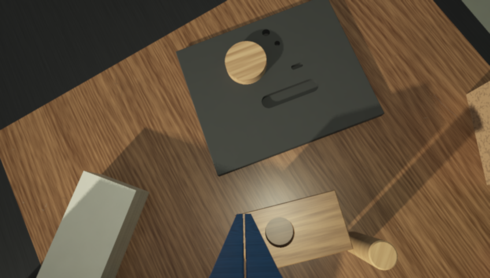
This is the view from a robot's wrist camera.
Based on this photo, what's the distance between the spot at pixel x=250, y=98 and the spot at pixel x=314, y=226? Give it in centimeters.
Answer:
13.1 centimeters
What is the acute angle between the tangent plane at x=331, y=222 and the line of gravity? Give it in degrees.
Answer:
90°
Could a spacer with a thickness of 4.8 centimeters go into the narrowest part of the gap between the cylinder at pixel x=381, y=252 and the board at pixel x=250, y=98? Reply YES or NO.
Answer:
YES
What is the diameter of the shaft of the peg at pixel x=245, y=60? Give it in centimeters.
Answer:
3.8 centimeters
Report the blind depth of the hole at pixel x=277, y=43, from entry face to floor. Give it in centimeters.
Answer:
0.7 centimeters
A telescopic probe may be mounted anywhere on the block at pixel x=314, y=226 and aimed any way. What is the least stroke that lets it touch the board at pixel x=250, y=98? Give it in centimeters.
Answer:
3.8 centimeters
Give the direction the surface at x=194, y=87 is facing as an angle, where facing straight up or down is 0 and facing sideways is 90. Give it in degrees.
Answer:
0°
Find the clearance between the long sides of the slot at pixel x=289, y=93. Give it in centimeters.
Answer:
1.3 centimeters
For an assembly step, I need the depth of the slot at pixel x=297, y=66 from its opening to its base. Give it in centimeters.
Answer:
0.4 centimeters
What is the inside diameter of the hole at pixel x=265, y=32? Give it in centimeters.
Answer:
0.8 centimeters
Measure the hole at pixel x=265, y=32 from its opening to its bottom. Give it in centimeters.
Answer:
0.8 centimeters
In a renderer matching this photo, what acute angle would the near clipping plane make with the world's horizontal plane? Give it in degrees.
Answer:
13°
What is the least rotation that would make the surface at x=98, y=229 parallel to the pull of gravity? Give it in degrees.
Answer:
90°
